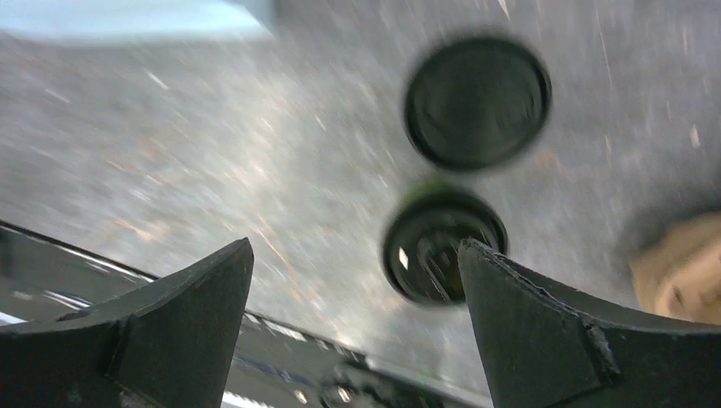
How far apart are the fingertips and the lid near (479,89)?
12.9 cm.
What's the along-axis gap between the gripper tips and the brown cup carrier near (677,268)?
6.1 cm.
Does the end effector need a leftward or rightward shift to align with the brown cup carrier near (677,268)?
Right.
